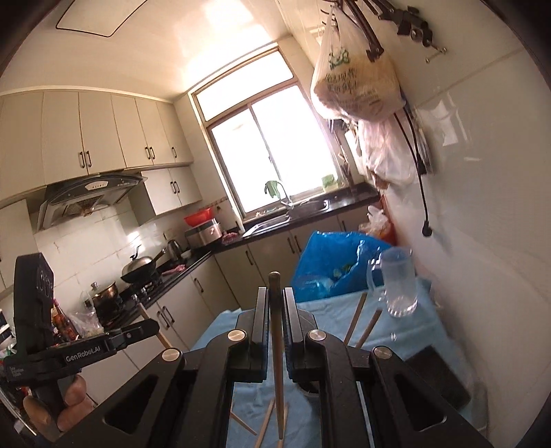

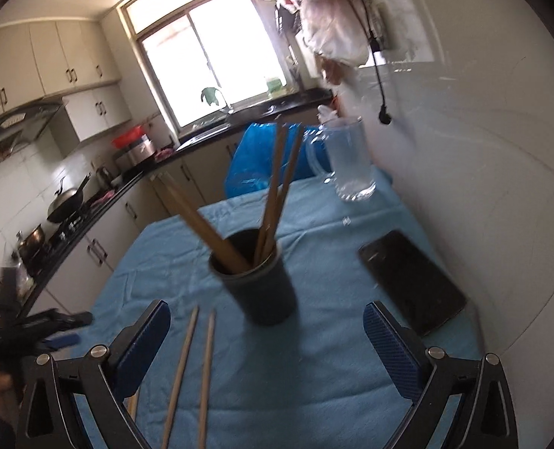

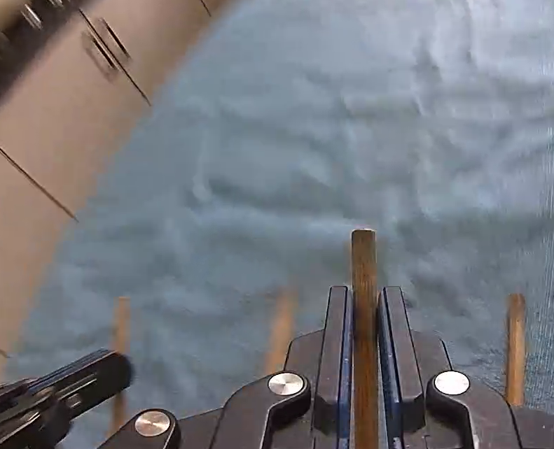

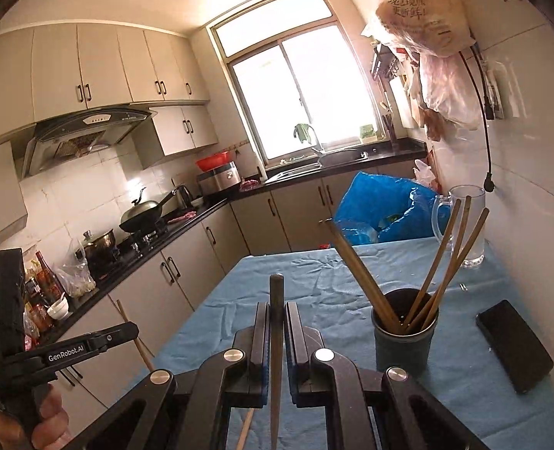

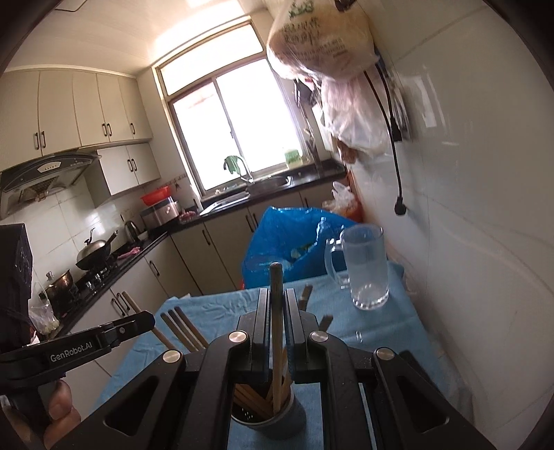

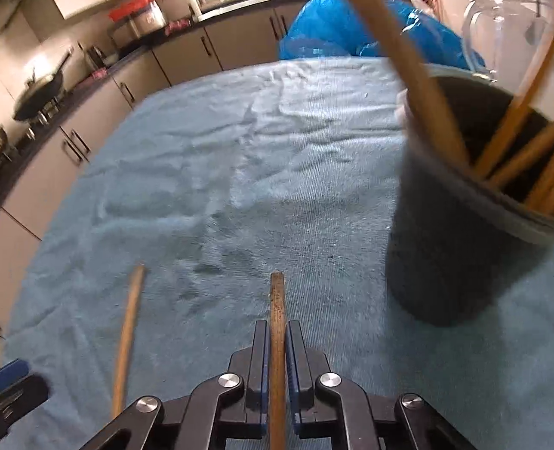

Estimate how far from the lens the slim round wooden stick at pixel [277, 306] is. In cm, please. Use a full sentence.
The camera's distance to the slim round wooden stick at pixel [277, 306] comes out to 13 cm.
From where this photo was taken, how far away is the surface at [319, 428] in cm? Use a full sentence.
The image puts the surface at [319, 428] at a depth of 6 cm.
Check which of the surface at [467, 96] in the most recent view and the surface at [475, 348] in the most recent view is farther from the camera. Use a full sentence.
Of the surface at [467, 96] in the most recent view and the surface at [475, 348] in the most recent view, the one farther from the camera is the surface at [475, 348] in the most recent view.
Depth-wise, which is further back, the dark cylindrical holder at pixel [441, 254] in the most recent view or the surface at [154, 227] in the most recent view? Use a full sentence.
Of the dark cylindrical holder at pixel [441, 254] in the most recent view and the surface at [154, 227] in the most recent view, the more remote from the camera is the surface at [154, 227] in the most recent view.
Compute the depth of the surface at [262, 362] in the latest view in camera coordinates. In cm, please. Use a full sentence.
Measured from the camera, the surface at [262, 362] in the latest view is 8 cm away.
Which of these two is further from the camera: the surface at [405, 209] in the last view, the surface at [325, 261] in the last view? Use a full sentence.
Measured from the camera, the farther of the surface at [405, 209] in the last view and the surface at [325, 261] in the last view is the surface at [325, 261] in the last view.
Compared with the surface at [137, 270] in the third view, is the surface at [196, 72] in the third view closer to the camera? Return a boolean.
False
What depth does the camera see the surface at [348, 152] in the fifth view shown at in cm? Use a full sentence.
The distance between the lens and the surface at [348, 152] in the fifth view shown is 86 cm.
